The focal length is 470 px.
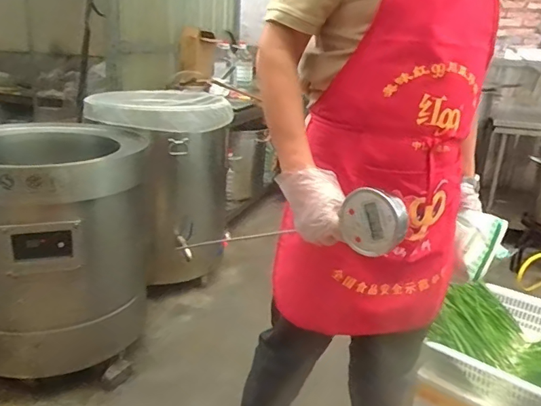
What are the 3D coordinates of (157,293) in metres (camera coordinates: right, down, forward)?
(-0.513, 0.412, 2.128)

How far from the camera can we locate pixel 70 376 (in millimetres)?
1563

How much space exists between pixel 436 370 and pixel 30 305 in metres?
1.247

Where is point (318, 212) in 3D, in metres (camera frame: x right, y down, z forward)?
(0.079, 0.015, 0.785)

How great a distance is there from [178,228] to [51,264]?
28.42 inches

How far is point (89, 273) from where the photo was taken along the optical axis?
1.449 meters

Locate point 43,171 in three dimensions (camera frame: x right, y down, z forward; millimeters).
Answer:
(-610, -85, 1244)

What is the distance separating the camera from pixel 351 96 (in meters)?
0.849

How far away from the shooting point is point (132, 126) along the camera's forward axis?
6.354 ft

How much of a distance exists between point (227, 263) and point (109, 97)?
1.118m

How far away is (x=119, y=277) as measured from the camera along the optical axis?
5.045ft

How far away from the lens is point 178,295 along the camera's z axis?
7.251ft

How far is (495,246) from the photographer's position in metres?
1.078

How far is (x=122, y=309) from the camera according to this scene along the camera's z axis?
5.164 ft

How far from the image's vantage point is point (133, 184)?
1.545m

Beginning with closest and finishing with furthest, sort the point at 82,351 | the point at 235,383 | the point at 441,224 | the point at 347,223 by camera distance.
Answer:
1. the point at 347,223
2. the point at 441,224
3. the point at 82,351
4. the point at 235,383

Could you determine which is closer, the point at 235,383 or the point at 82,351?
the point at 82,351

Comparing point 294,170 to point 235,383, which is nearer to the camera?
point 294,170

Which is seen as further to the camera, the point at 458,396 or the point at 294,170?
the point at 458,396

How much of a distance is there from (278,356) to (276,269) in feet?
0.768

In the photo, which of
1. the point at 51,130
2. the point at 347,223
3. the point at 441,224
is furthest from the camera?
the point at 51,130

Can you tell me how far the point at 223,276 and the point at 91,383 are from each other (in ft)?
3.266

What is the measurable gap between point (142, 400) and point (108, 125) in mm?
1082
